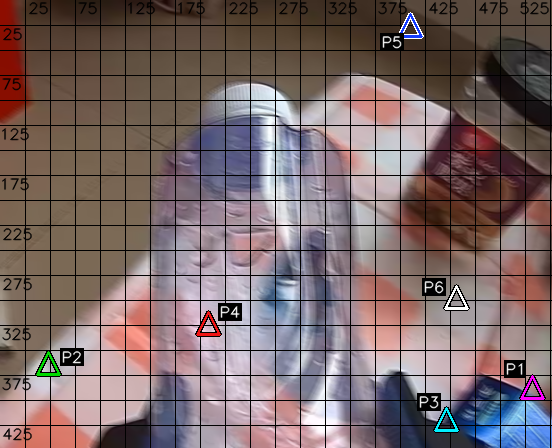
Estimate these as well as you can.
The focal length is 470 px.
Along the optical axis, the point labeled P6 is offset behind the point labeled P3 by 3.3 inches.
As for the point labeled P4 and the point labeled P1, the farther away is the point labeled P1.
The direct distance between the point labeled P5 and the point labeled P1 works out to 43.1 inches.
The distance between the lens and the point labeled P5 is 46.2 inches.
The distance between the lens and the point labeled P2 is 10.8 inches.
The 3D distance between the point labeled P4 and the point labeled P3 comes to 9.7 inches.
